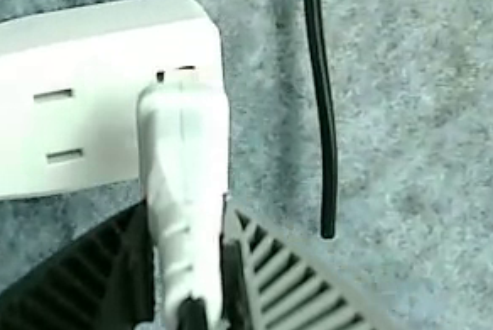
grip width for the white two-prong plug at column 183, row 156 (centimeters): 1.2
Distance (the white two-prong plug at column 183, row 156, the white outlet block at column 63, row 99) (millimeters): 29
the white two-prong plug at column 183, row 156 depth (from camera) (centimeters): 11.6
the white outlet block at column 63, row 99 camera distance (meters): 0.133
